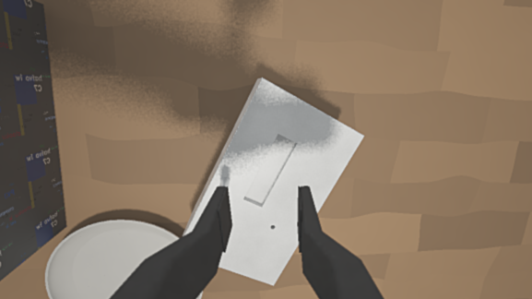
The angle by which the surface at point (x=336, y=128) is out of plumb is 90°.
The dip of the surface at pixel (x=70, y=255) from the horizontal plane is 31°.
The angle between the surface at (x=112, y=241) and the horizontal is 0°.
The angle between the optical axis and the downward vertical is 15°.
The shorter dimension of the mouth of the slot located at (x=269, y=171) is 0.7 inches.
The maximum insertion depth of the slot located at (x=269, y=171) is 0.2 inches.
